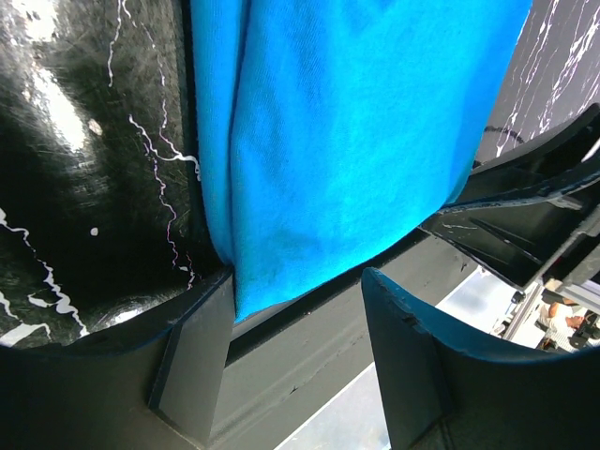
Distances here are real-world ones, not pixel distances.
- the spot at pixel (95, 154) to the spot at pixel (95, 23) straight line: 3.1 centimetres
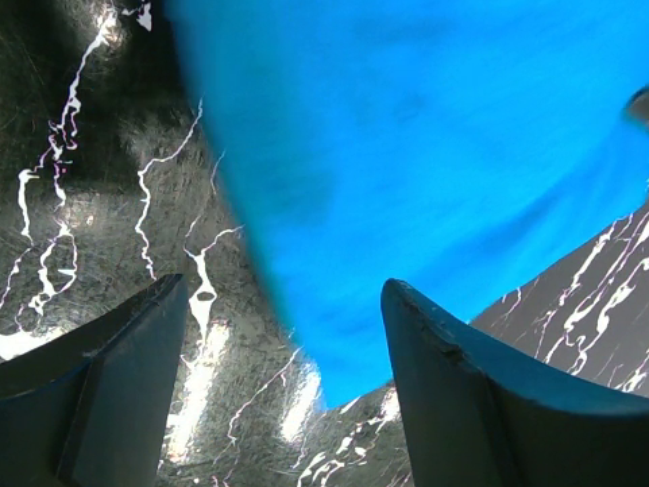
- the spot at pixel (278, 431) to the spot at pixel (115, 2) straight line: 22.0 centimetres
